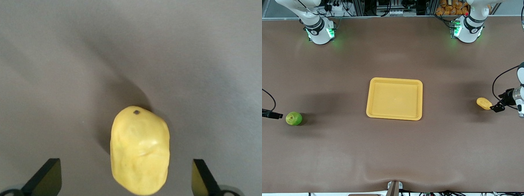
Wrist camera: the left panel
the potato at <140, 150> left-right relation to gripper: right
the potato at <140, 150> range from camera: 0.160 m
